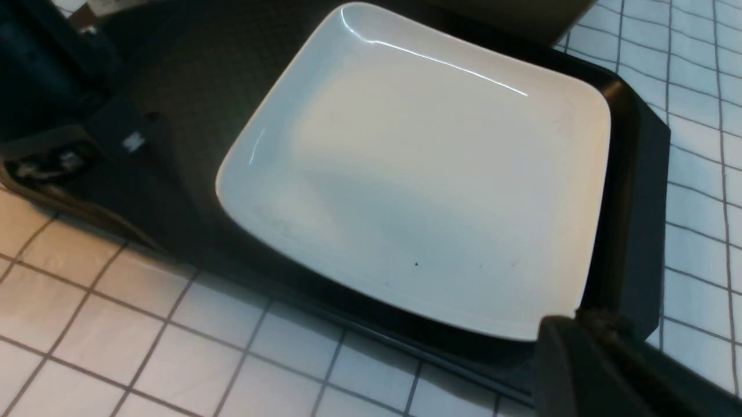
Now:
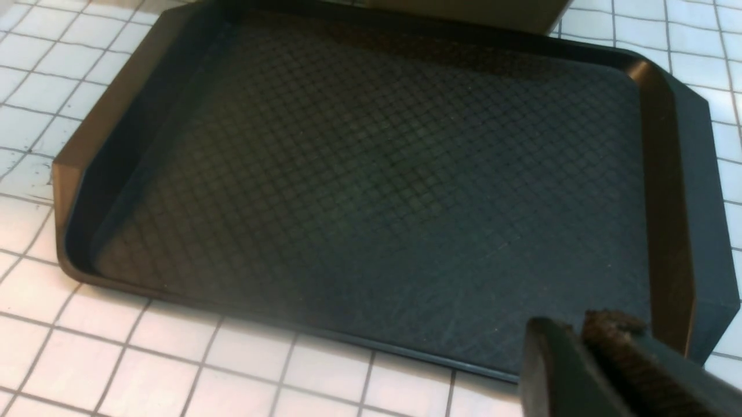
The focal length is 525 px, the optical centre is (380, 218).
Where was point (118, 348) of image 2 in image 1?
[81, 292]
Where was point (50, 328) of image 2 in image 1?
[12, 261]
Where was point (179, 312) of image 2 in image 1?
[151, 265]
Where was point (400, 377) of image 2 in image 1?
[367, 360]
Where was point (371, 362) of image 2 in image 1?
[340, 341]
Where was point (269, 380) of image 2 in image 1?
[235, 346]
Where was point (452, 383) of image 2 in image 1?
[417, 374]
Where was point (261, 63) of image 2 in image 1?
[267, 27]
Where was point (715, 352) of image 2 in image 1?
hidden
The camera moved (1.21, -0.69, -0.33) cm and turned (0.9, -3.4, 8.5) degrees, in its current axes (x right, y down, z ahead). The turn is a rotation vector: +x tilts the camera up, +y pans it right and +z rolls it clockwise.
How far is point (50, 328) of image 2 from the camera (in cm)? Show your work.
Match in image 1: (12, 261)
Lens distortion: small
Corrected for the turn = (12, 261) rotated by (-0.9, 3.4, -8.5) degrees = (66, 317)
Parallax in x = 66 - 50 = 16 px
Pixels from centre = 66 - 380 = -314 px
Depth = (focal length * move right - pixels from centre * move ahead) / parallax = (525 * 1.21 - (-314) * (-0.33)) / 16 = (635.25 - 103.62) / 16 = 531.63 / 16 = 33.2 cm
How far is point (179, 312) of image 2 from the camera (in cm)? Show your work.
Match in image 1: (151, 265)
Lens distortion: small
Corrected for the turn = (151, 265) rotated by (-0.9, 3.4, -8.5) degrees = (196, 302)
Parallax in x = 196 - 179 = 17 px
Pixels from centre = 196 - 380 = -184 px
Depth = (focal length * move right - pixels from centre * move ahead) / parallax = (525 * 1.21 - (-184) * (-0.33)) / 17 = (635.25 - 60.72) / 17 = 574.53 / 17 = 33.8 cm
